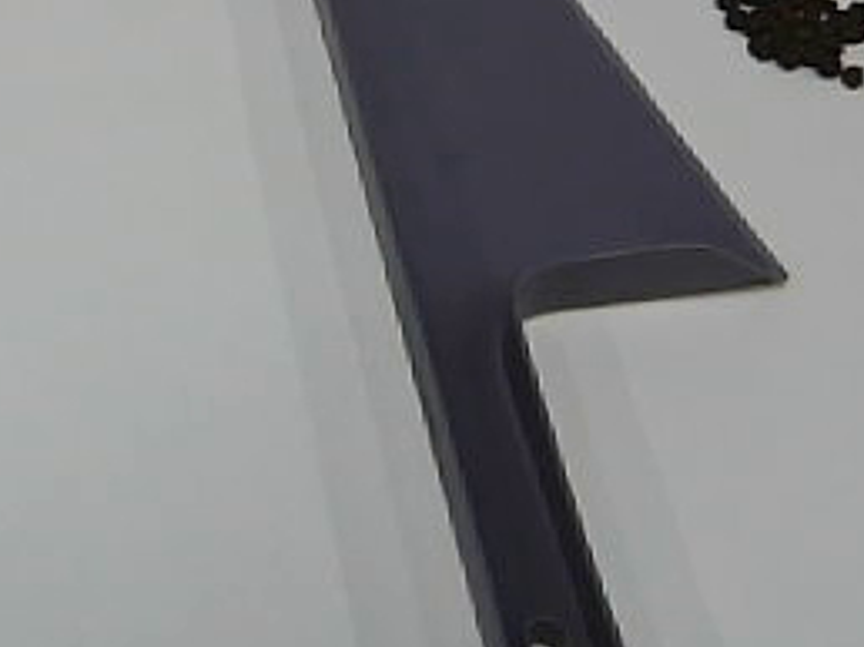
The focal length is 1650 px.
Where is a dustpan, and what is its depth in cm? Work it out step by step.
Pixel: (520, 162)
Edges: (406, 342), (765, 247)
Apparent size = √((765 − 406)² + (342 − 247)²) = 371 px
Actual size ≈ 11.0 cm
Distance from the camera = focal length × actual size ÷ apparent size = 1650 × 11.0 ÷ 371 = 48.9 cm
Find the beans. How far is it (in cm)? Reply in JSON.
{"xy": [802, 21], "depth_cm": 54.3}
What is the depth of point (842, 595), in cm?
40.2
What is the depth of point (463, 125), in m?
0.51
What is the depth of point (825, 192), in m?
0.49
